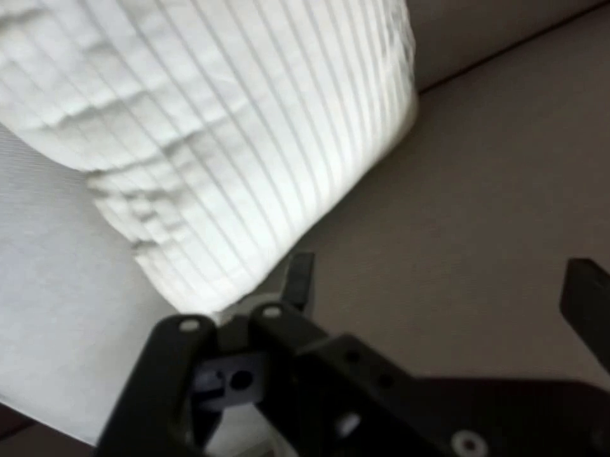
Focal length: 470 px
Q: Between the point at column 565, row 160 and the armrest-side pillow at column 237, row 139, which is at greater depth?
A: The point at column 565, row 160.
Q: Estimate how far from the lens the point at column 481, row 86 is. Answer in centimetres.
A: 39.4 cm.
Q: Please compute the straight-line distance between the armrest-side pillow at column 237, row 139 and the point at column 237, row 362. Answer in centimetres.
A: 16.9 cm.
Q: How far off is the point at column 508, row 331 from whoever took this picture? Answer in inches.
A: 11.3 in.
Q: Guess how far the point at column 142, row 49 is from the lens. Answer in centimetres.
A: 21.3 cm.
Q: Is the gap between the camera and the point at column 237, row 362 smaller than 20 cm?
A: Yes.
